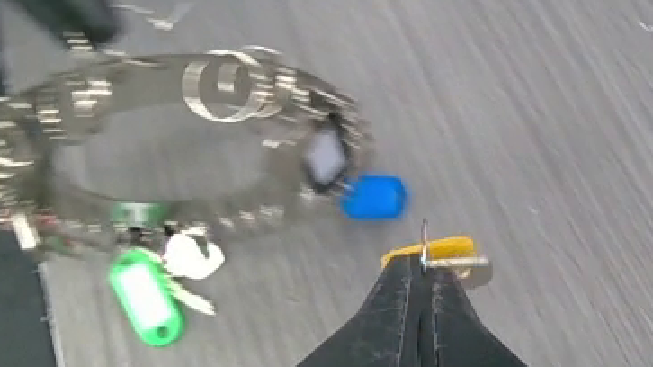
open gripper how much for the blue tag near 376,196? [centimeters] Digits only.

3.1

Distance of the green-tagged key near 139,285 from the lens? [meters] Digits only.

0.344

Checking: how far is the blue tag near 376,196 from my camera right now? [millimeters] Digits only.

360

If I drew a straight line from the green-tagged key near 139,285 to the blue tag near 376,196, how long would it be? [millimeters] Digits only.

124

